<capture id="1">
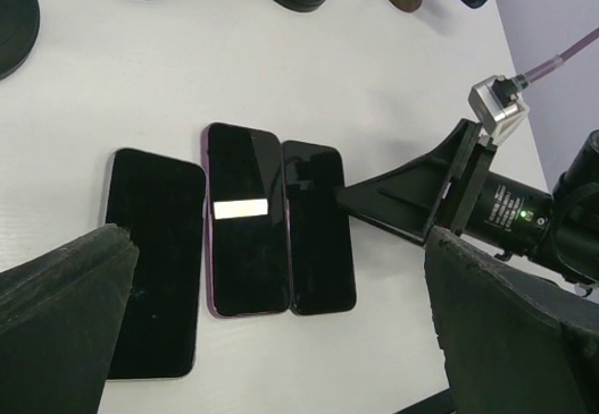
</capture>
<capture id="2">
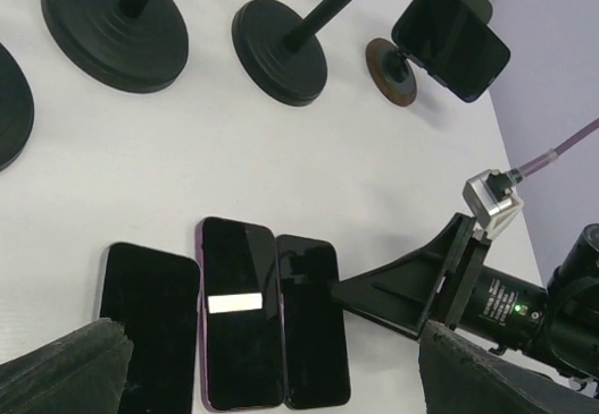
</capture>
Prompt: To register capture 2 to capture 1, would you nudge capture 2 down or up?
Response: Up.

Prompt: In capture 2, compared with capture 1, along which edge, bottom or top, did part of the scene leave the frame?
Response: Bottom.

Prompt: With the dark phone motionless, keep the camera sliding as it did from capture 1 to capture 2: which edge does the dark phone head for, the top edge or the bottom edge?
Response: The bottom edge.

